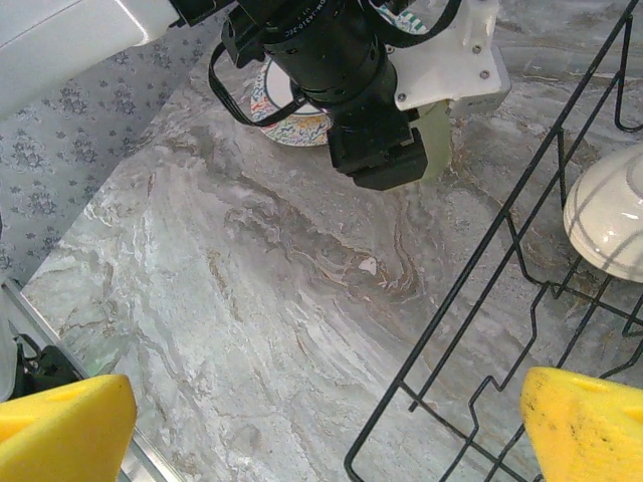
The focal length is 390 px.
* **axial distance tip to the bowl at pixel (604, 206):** 204 mm
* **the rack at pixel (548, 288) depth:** 352 mm
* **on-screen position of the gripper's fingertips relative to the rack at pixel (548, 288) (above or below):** Below
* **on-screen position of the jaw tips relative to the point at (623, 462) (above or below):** Above
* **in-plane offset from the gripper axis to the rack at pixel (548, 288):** Right: 203 mm; down: 117 mm
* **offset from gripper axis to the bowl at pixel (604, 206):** Right: 210 mm; down: 28 mm
